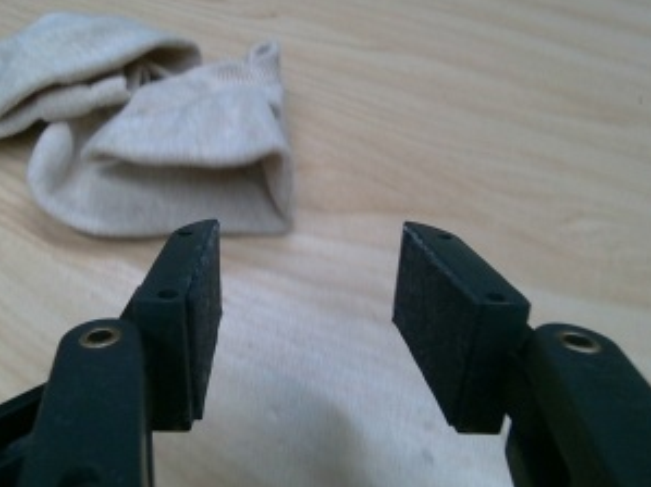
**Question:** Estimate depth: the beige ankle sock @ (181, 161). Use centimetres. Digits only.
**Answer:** 15.1

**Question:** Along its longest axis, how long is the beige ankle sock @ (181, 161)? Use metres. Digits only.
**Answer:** 0.088

